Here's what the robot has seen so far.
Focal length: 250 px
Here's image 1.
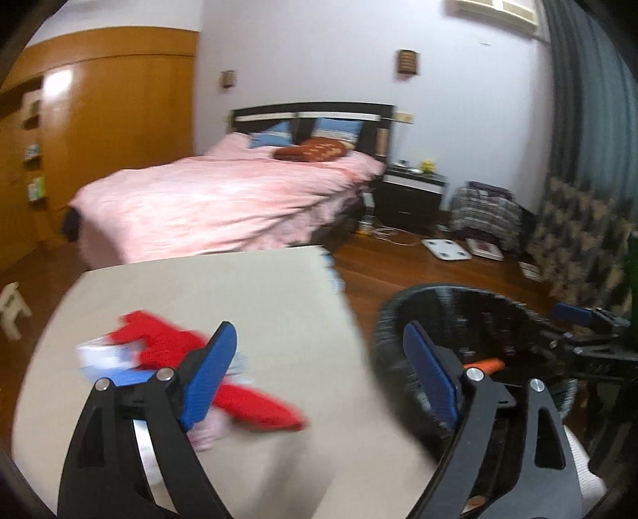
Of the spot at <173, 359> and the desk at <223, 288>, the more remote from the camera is the desk at <223, 288>.
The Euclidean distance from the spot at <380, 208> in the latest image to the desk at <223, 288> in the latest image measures 173 centimetres.
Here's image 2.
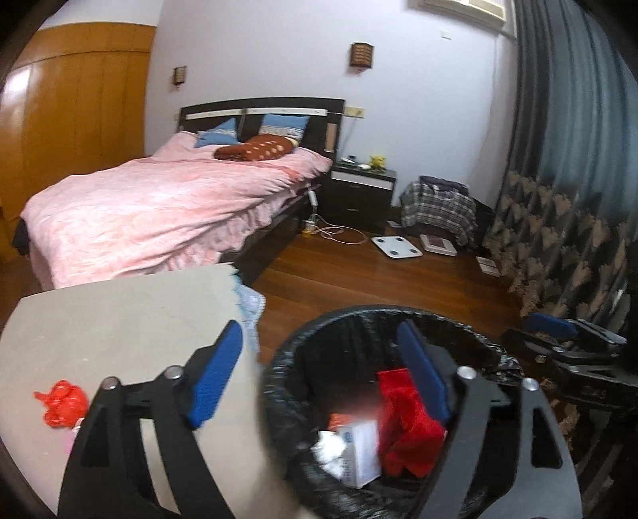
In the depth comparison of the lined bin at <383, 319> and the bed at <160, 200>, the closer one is the lined bin.
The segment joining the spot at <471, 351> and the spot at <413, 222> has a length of 165 centimetres.
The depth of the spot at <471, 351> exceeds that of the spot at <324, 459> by 7 centimetres.
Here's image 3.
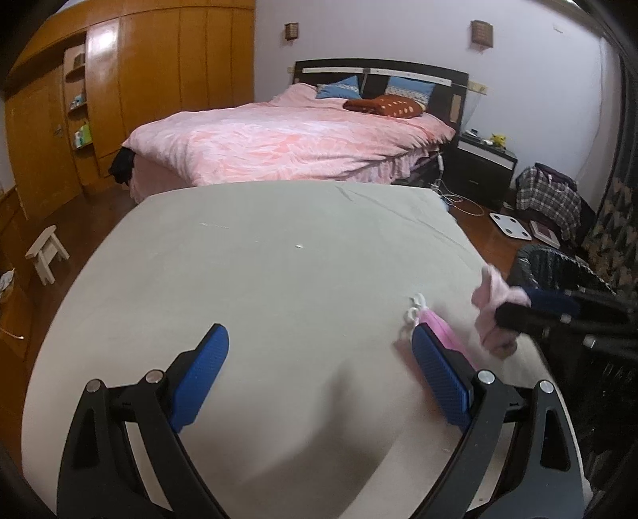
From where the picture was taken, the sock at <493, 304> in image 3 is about 13 centimetres away.
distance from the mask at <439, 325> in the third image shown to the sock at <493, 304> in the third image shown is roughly 5 centimetres
